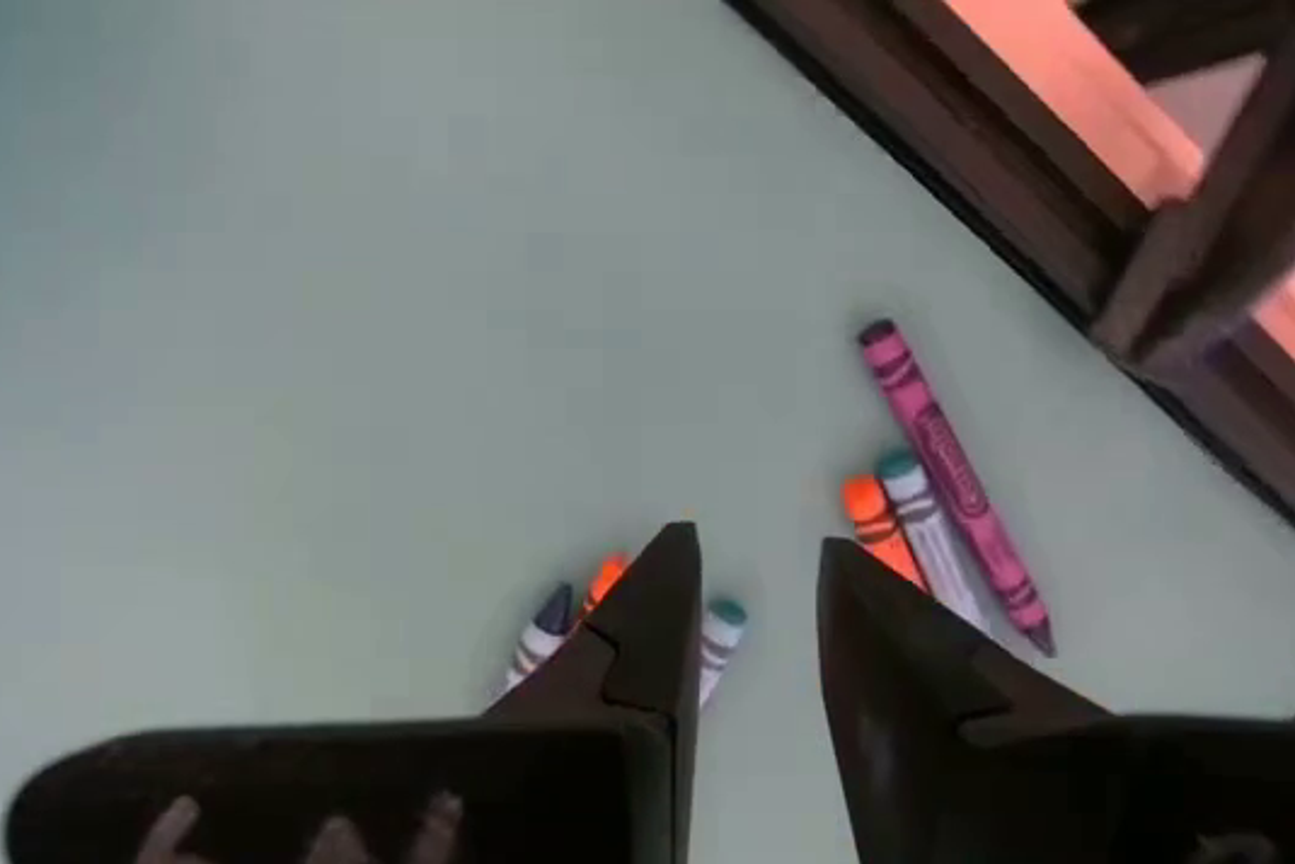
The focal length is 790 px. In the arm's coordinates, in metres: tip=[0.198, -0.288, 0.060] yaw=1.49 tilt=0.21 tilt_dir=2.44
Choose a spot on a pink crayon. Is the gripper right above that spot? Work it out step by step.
Pink crayon: pixel (887, 354)
Where the gripper would land: (708, 476)
Gap right in the image ≈ 0.034 m
Gap up in the image ≈ 0.026 m
Image right, in the arm's axes = (cos(yaw), sin(yaw)) = (cos(1.49), sin(1.49)) = (0.081, 0.997)
Image up, in the arm's axes = (-sin(yaw), cos(yaw)) = (-0.997, 0.081)
Move = gap right × image right + gap up × image up = 0.034 × (0.081, 0.997) + 0.026 × (-0.997, 0.081) = (-0.023, 0.036) m
Target = tip + move = (0.198, -0.288) + (-0.023, 0.036) = (0.175, -0.252) m
Distance to move = √((-0.023)² + 0.036²) = 0.043 m
Lined up (within 0.02 m)? 0.043 ≥ 0.02, so no
